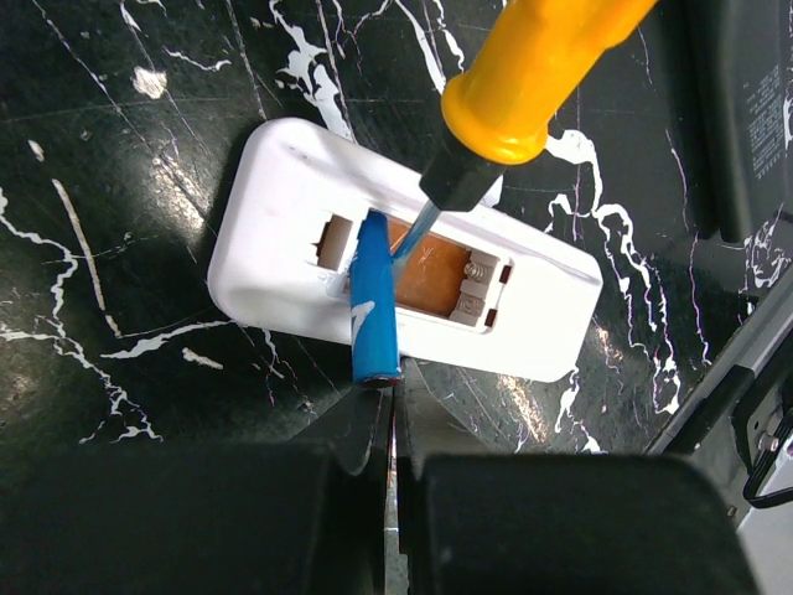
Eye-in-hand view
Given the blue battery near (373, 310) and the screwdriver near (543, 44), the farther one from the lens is the blue battery.
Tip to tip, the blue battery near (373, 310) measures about 0.04 metres.
